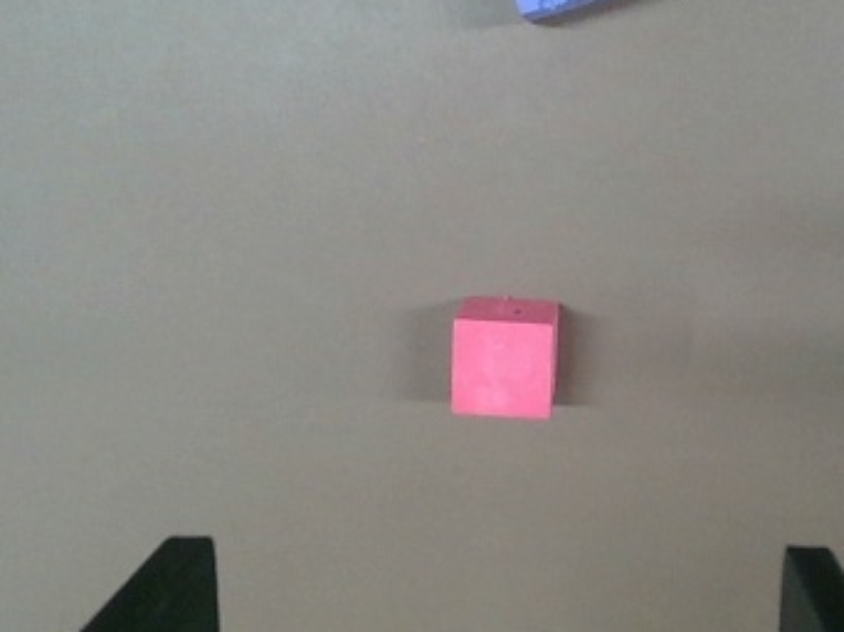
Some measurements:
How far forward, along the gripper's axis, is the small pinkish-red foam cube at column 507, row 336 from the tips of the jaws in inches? 15.8 inches
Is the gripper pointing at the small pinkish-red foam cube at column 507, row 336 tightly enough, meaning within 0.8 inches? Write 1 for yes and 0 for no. 0
